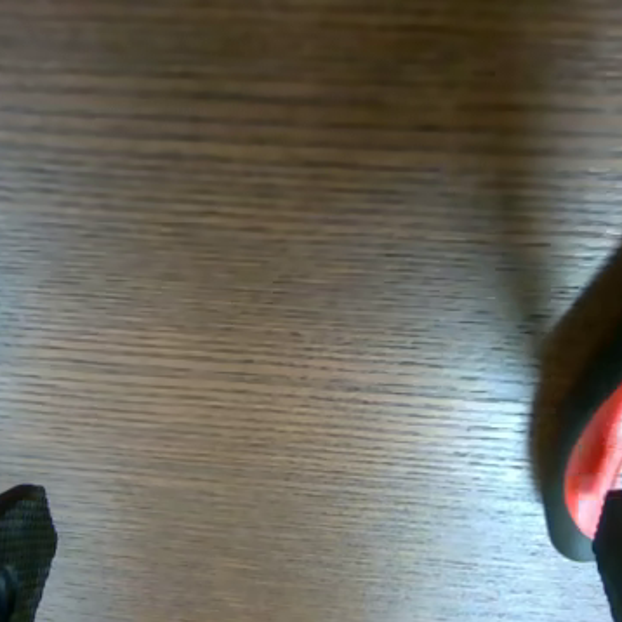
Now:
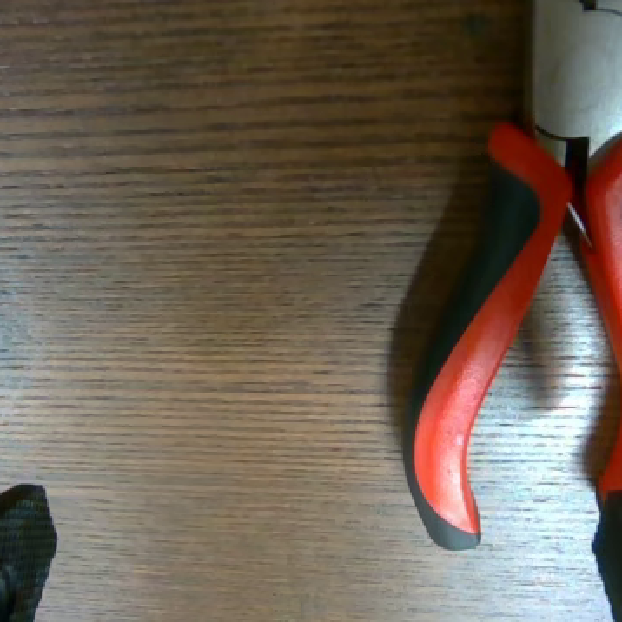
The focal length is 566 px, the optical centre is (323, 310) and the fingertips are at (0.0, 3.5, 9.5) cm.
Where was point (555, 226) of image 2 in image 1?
out of view
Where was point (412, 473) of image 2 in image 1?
[554, 483]
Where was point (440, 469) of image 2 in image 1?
[591, 481]
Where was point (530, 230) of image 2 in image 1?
out of view
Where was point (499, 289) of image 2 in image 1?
out of view
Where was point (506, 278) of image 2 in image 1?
out of view
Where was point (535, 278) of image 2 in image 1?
out of view
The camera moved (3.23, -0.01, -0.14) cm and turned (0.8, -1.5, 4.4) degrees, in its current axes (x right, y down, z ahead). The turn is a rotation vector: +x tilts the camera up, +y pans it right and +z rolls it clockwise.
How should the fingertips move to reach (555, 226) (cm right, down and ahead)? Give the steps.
Same point in image 1: out of view, so can't triangulate
Depth by eye ≈ 7.7 cm
Right of the camera = (x − centre x) × depth ÷ focal length = (555 − 323) × 7.7 ÷ 566 = 3.2 cm
Down from the camera = (y − centre y) × depth ÷ focal length = (226 − 310) × 7.7 ÷ 566 = -1.1 cm
From the fingertips = (right, down, depth) − fingertips = (3.2, -1.1, 7.7) − (0.0, 3.5, 9.5) = (3.2, -4.6, -1.8) cm
Between the fingers? no
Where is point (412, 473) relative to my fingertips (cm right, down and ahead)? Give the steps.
Same point in image 1: (554, 483)
Lens distortion: small
Corrected for the turn = (554, 483) rotated by (-0.8, 1.5, -4.4) degrees = (586, 475)
Parallax in x = 586 − 412 = 174 px
Pixels from centre = 586 − 323 = 263 px
Depth = (focal length × move right − pixels from centre × move ahead) ÷ parallax = (566 × 3.23 − 263 × (-0.14)) ÷ 174 = (1828.18 − (-36.82)) ÷ 174 = 1865 ÷ 174 = 10.7 cm
Right of the camera = (x − centre x) × depth ÷ focal length = (412 − 323) × 10.7 ÷ 566 = 1.7 cm
Down from the camera = (y − centre y) × depth ÷ focal length = (473 − 310) × 10.7 ÷ 566 = 3.1 cm
From the fingertips = (right, down, depth) − fingertips = (1.7, 3.1, 10.7) − (0.0, 3.5, 9.5) = (1.7, -0.4, 1.2) cm
Between the fingers? maybe
